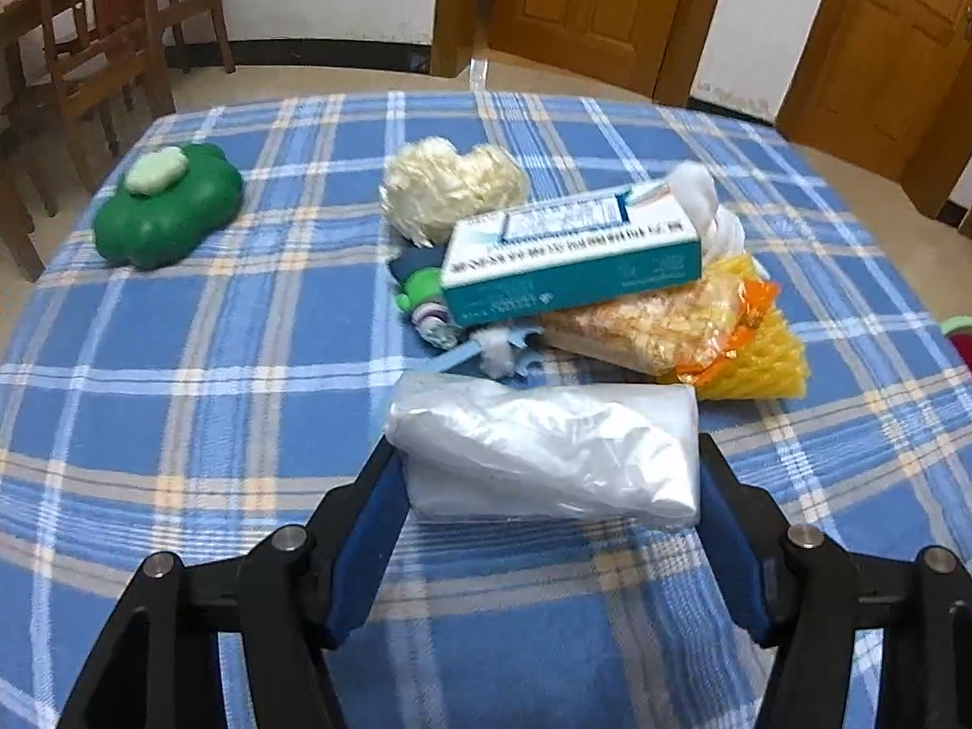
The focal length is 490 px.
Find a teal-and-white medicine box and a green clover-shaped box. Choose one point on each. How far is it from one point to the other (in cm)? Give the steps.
Teal-and-white medicine box: at (605, 244), depth ≈ 16.2 cm
Green clover-shaped box: at (149, 226), depth ≈ 17.8 cm
Offset across the image ≈ 21.7 cm
Depth offset = 17.8 - 16.2 = 1.6 cm
Total distance = sqrt(offset across the image^2 + depth offset^2) = sqrt(21.7^2 + 1.6^2) = 21.8 cm
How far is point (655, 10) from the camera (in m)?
1.62
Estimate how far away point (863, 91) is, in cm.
167.0
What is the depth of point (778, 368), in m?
0.17
